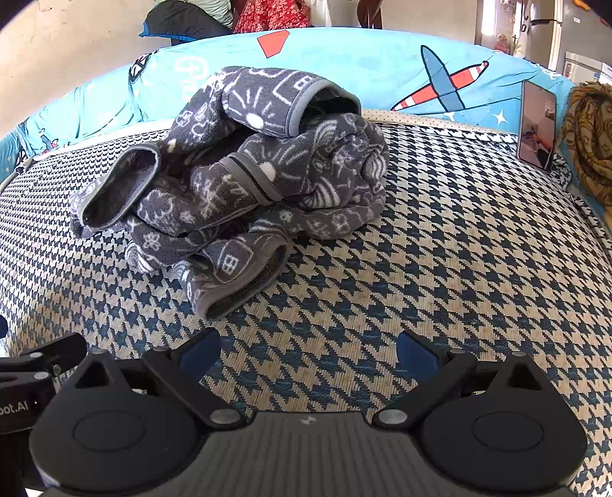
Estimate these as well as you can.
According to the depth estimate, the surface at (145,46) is 1168 mm from the camera.
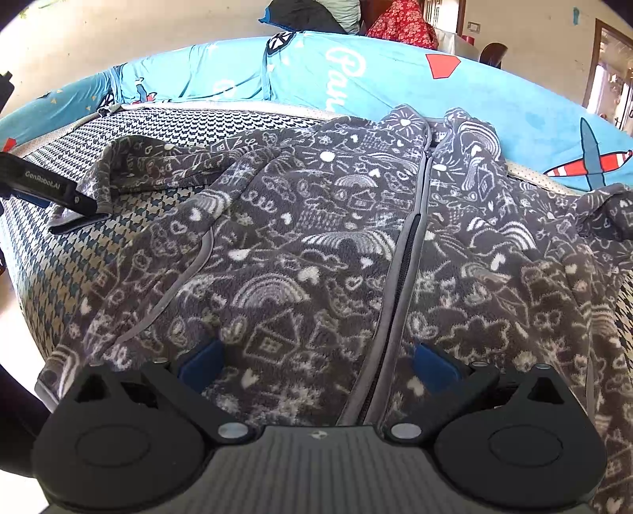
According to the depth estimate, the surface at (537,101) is 315 mm from the camera.
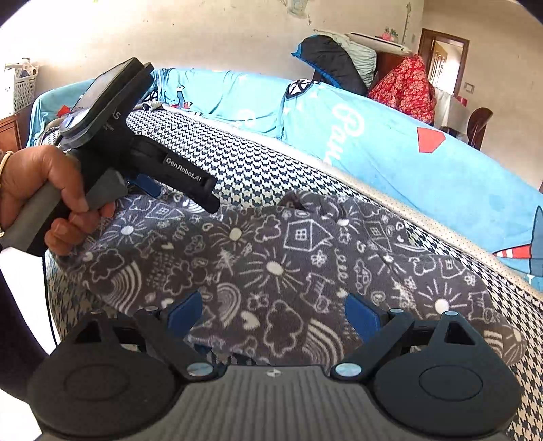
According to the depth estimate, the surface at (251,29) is 1260 mm from the camera.
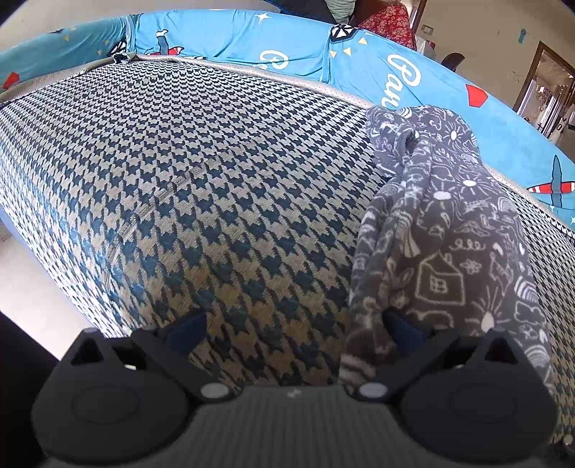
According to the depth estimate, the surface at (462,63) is 2491 mm from the camera.
